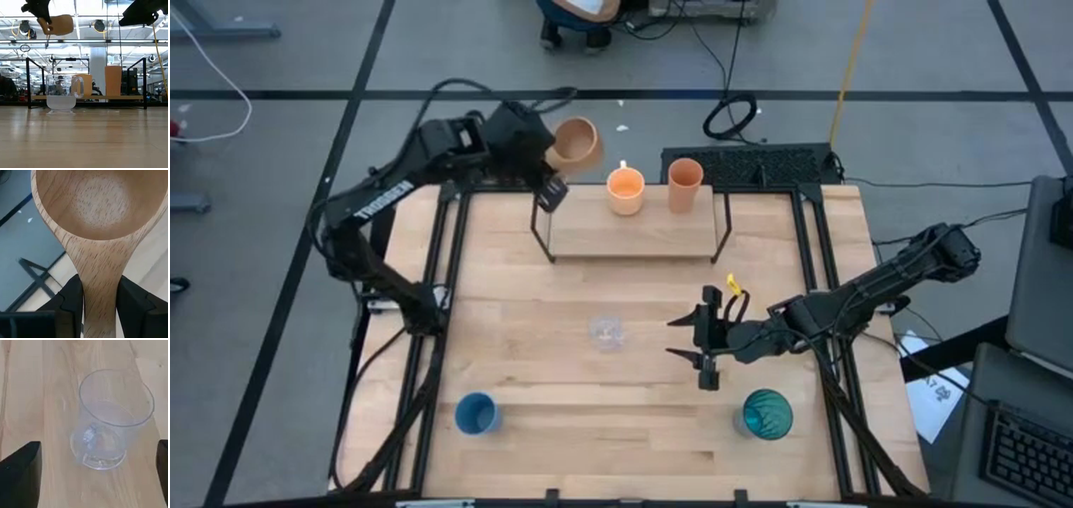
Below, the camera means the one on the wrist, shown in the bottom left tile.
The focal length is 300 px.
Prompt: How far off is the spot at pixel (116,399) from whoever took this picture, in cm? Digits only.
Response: 31.6

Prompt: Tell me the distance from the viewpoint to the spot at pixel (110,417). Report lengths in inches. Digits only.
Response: 12.5

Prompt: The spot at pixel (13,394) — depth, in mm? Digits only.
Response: 362

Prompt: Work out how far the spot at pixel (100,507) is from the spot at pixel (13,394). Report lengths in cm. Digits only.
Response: 17.2

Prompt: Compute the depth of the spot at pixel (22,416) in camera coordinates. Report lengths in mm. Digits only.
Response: 345

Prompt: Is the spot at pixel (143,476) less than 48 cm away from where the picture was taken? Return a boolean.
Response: true

